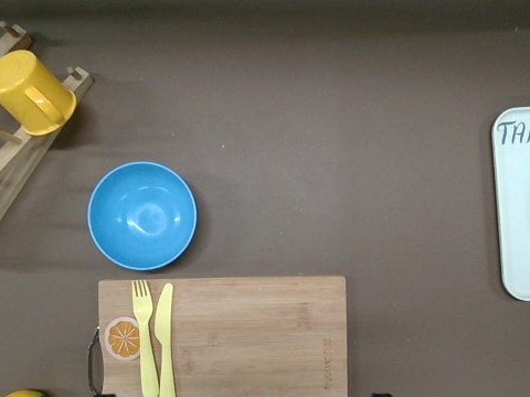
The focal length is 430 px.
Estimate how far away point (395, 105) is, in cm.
58.9
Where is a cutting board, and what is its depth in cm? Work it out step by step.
Position in the image: (246, 358)
Opposite edges: (103, 369), (347, 364)
Size in the image = sqrt((347 - 103)^2 + (369 - 364)^2) = 244 px
Real size ≈ 32.5 cm
Depth = focal length * real size / size in the image = 430 * 32.5 / 244 = 57.3 cm
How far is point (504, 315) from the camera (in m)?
0.59
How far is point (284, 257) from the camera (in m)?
0.58
